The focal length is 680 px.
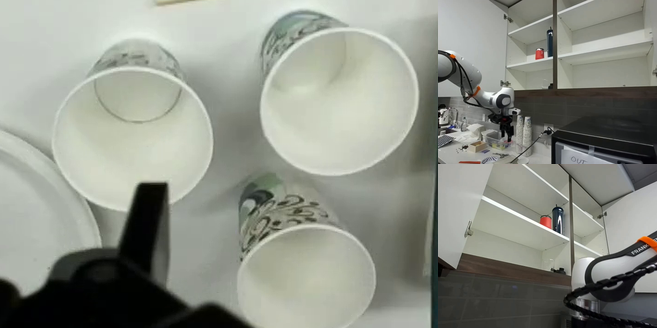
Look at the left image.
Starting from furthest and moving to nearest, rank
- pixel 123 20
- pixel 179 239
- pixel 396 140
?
pixel 179 239, pixel 123 20, pixel 396 140

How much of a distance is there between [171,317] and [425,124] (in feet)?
1.449

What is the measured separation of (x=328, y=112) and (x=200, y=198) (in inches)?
4.73

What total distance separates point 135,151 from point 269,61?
14.3cm

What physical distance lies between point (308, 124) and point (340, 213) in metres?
0.108

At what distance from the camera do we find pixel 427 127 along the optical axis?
0.507 metres

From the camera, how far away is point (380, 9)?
0.465m

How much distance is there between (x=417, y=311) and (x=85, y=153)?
0.335 metres

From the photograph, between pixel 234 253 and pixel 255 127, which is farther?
pixel 234 253

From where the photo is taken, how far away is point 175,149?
470 mm

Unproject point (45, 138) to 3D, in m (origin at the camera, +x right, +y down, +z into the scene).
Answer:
(-0.124, -0.018, 0.489)

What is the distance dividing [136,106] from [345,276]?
0.607ft

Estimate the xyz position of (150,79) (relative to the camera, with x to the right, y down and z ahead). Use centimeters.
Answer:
(-4.8, -6.0, 47.4)

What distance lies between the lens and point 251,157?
508 millimetres

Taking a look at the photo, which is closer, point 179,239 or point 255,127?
point 255,127

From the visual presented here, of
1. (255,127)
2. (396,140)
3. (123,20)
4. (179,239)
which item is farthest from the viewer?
(179,239)

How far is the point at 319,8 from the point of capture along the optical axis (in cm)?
46.3

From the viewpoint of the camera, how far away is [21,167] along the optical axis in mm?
485

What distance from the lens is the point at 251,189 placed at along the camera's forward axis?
0.496 meters

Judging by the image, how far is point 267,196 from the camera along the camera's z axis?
0.464 meters

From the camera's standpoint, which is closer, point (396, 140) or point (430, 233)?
point (396, 140)

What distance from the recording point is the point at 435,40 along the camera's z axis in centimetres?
47.8

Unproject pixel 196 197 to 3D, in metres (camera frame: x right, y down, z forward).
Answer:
(-0.017, 0.025, 0.519)
